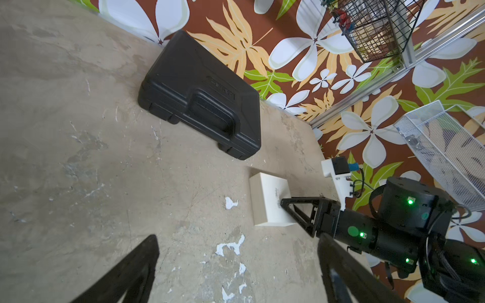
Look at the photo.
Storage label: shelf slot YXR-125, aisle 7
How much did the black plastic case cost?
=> The photo can't tell.
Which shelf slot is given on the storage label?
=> The shelf slot is YXR-125.
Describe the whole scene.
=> A worn grey surface with white flecks holds a closed black carry case and a white block, which a black robotic gripper is touching. Along one side is a brown covering with big white and orange flowers and green leaves, with wire baskets near it. Dark, blurry gripper fingers show at the bottom edge of the view.
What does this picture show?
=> A black robot gripper is at a white block on a worn grey surface, with a black case nearby and a floral-patterned covering beside it.
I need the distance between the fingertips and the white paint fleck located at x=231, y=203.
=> Approx. 224 mm
